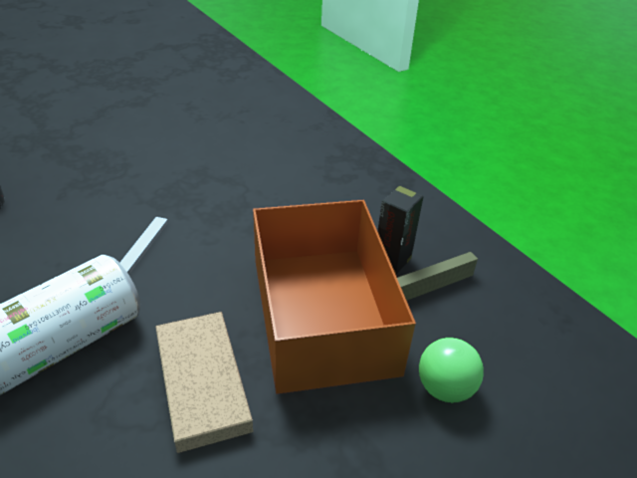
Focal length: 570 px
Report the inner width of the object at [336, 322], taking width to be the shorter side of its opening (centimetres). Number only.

9

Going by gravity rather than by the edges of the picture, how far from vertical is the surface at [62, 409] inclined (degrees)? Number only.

90

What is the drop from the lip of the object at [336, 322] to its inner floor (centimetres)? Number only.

6

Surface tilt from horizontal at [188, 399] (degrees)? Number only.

0

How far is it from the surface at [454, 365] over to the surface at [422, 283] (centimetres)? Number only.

10

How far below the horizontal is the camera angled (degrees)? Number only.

40

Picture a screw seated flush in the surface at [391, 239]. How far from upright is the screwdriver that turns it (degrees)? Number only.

90

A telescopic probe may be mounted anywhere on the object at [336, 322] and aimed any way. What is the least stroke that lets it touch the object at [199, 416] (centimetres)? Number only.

2

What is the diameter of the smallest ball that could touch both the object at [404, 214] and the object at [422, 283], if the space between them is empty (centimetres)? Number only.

2

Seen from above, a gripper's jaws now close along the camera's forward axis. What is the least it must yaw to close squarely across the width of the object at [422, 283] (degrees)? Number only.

28

